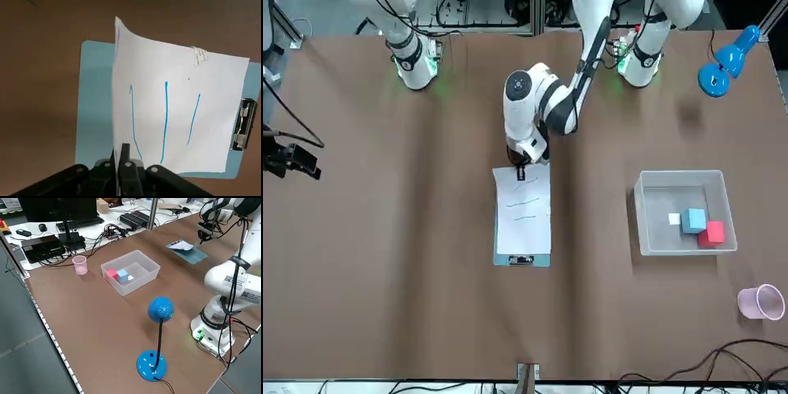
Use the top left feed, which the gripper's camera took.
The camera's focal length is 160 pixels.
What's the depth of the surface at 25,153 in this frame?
About 269 mm.
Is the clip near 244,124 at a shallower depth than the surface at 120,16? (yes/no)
no
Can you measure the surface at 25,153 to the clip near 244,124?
389 mm or so.
